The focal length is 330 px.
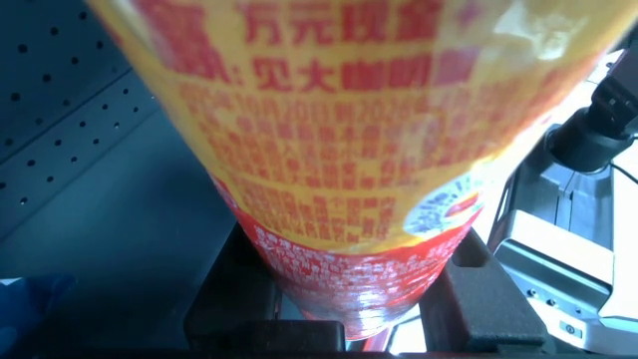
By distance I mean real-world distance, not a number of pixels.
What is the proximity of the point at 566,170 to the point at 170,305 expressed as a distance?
48.8 centimetres

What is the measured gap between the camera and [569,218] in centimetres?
39.1

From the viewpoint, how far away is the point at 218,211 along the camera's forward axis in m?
0.296

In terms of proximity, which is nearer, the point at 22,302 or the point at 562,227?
the point at 22,302

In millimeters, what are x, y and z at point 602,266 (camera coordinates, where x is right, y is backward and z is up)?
(309, -355, -91)

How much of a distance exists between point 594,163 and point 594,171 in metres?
0.017

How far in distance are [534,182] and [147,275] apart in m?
0.451

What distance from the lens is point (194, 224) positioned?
0.940 feet

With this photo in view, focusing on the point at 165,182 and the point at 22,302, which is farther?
the point at 165,182

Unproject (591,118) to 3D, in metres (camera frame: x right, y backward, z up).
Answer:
(0.330, -0.394, 0.079)

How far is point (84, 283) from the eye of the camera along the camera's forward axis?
0.817 feet

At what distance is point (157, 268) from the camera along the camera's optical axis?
26.4cm

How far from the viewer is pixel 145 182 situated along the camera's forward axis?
0.299 m

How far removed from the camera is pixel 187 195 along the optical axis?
11.78 inches

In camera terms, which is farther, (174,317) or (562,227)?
(562,227)

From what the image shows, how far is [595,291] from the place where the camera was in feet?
1.129

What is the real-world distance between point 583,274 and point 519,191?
11.1 cm

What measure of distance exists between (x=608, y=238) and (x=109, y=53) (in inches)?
21.76

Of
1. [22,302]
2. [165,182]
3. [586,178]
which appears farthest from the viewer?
[586,178]

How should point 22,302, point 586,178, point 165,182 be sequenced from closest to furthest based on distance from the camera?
point 22,302 → point 165,182 → point 586,178

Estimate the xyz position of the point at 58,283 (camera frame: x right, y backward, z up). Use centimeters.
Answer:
(-19.7, -24.4, -7.6)

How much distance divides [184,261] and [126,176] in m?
0.101

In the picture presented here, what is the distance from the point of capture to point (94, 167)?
295mm
